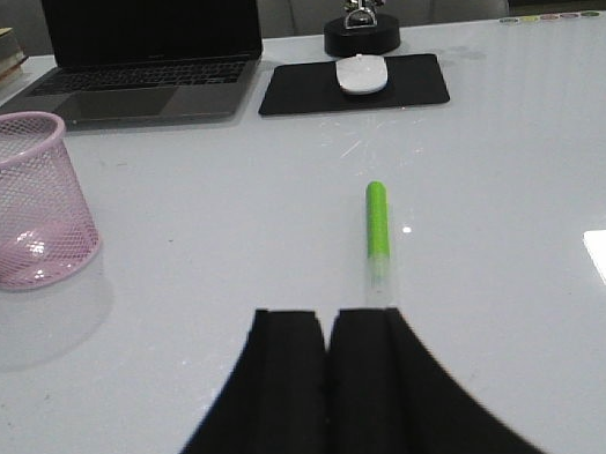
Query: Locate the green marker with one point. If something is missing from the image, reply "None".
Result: <377, 230>
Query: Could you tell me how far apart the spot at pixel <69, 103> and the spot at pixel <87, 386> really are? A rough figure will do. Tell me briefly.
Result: About 0.46 meters apart.
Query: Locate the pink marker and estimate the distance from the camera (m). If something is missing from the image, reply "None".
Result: None
